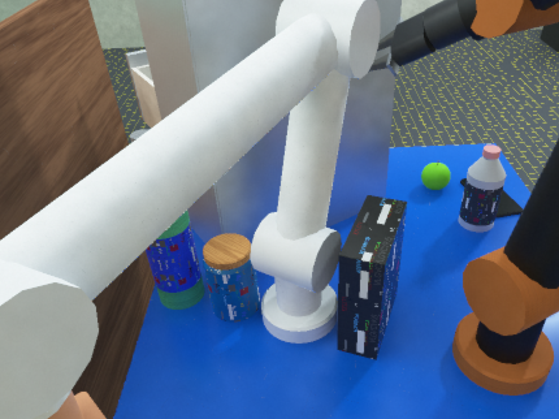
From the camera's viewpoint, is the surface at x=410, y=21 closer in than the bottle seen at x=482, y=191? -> yes
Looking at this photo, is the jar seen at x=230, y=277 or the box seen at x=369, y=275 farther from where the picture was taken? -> jar
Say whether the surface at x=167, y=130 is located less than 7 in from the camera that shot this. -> no
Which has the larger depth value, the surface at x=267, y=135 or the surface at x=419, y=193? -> surface at x=419, y=193
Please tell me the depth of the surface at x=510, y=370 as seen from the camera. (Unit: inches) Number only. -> 25.1
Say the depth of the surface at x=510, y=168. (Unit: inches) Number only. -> 44.1
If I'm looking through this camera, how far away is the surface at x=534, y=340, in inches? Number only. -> 24.6
